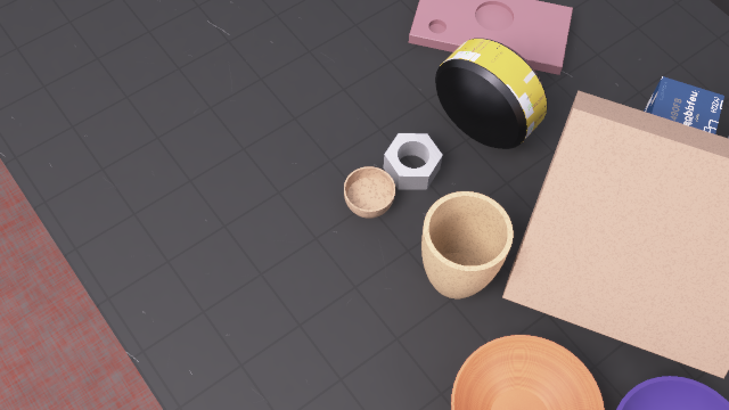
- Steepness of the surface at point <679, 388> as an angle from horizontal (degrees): 58°
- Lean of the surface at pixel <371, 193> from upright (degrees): 90°
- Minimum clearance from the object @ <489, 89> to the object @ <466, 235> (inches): 3 inches
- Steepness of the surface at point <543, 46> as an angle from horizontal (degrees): 0°
